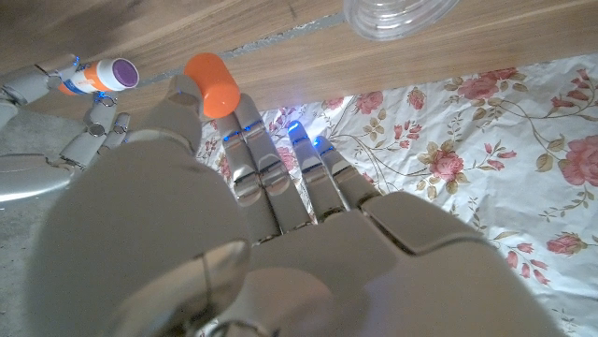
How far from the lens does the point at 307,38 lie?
30.2 centimetres

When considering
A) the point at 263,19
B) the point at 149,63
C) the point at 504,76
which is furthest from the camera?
the point at 504,76

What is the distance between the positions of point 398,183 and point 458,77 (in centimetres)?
22.9

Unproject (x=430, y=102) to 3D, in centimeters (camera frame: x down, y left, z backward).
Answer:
(-13.7, -28.7, -44.2)

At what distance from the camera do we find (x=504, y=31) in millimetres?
300

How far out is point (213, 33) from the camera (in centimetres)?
28.4

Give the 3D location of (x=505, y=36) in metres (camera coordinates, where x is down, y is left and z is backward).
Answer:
(-0.185, -0.313, -0.310)

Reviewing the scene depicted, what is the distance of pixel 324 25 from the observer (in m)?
0.277

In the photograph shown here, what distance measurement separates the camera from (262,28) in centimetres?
27.8

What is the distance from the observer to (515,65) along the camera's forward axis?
388 mm

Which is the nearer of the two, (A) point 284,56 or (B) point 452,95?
(A) point 284,56

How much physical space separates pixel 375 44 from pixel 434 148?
0.775 feet

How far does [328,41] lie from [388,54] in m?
0.111

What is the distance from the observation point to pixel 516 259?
0.361 metres

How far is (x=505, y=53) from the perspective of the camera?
1.163 feet

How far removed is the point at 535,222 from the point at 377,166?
0.265m

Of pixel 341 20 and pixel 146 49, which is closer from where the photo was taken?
pixel 341 20

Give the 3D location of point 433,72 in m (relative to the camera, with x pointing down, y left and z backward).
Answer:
(-0.181, -0.271, -0.409)

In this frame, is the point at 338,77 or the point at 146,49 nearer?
the point at 146,49

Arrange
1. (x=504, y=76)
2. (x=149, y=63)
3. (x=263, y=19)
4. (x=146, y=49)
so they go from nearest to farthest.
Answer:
(x=263, y=19) → (x=146, y=49) → (x=149, y=63) → (x=504, y=76)

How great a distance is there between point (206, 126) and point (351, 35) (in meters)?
0.550

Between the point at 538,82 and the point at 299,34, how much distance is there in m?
0.443

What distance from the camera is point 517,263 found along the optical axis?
0.361 m
